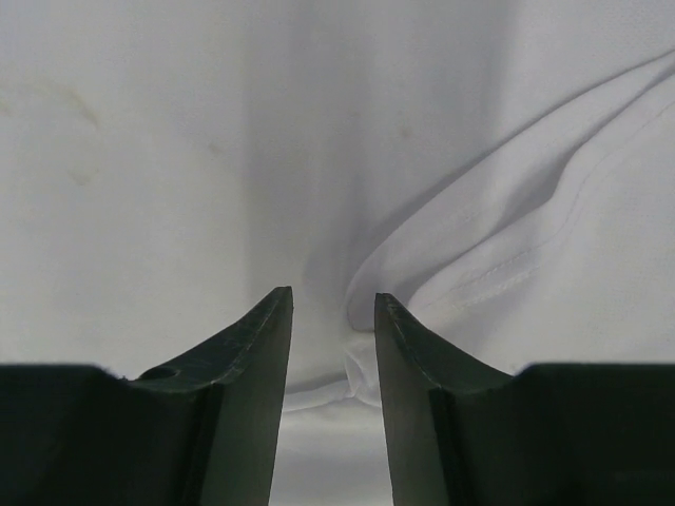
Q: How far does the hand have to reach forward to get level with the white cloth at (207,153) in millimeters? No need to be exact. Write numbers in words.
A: Forty-two millimetres
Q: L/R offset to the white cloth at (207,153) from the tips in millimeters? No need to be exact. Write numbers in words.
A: Forty-five millimetres left
